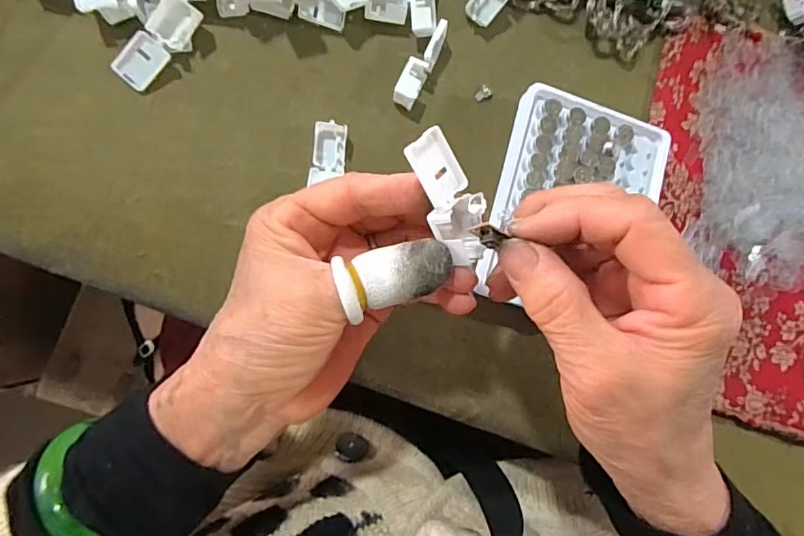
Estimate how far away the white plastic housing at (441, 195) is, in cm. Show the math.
Endpoints: (409, 144), (481, 258)
Actual span: about 5.4 cm
Span in the image = sqrt((481 - 409)^2 + (258 - 144)^2) = 135 px
Focal length: about 520 px
Depth = focal length * actual span / span in the image = 520 * 5.4 / 135 = 20.8 cm
